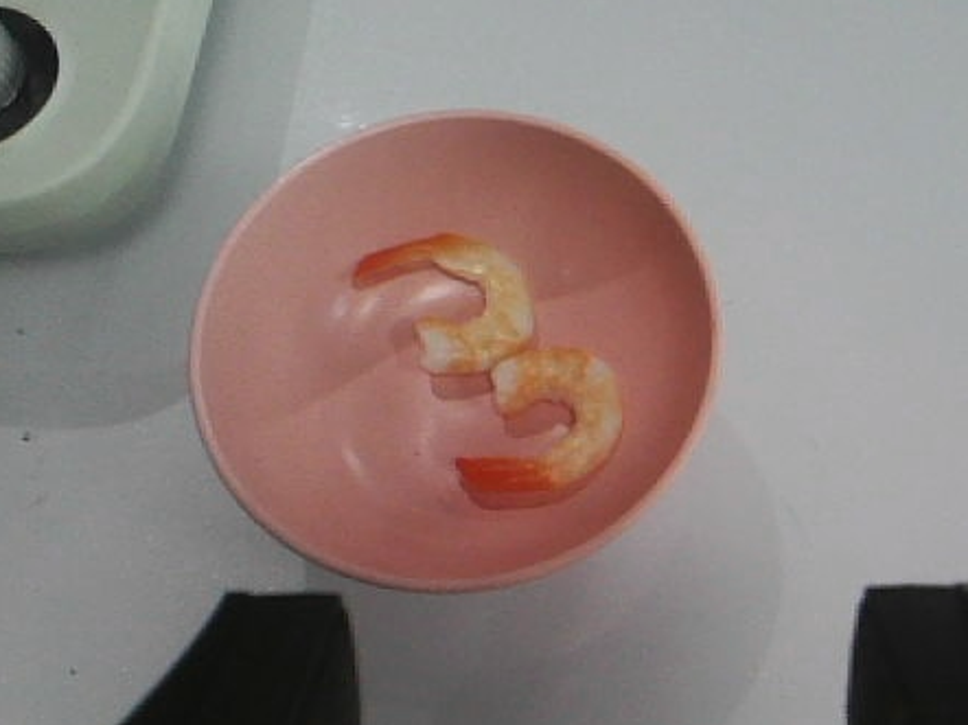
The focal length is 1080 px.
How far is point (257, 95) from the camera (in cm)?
37.7
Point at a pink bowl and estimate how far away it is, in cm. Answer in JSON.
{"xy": [331, 434], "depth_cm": 31.0}
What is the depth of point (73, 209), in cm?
30.2
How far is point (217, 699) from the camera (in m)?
0.093
